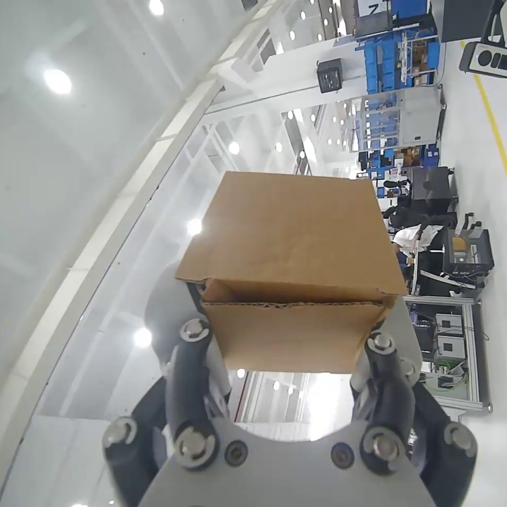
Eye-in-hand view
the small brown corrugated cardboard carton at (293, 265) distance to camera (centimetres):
9.2
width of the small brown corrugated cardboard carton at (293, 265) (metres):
0.083
